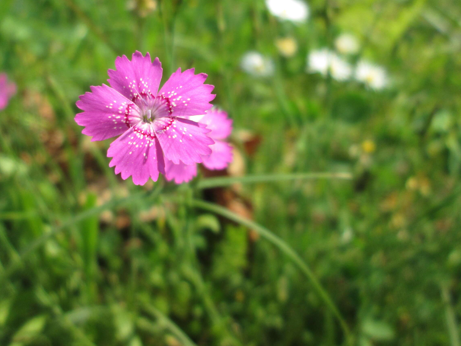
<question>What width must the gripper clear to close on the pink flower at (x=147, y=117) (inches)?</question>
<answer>0.7 inches</answer>
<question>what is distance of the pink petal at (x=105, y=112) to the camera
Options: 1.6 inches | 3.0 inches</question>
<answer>3.0 inches</answer>
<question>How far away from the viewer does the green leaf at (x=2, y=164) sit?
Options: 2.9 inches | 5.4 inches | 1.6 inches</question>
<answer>5.4 inches</answer>
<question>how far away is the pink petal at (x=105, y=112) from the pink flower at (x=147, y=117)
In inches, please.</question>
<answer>0.3 inches</answer>
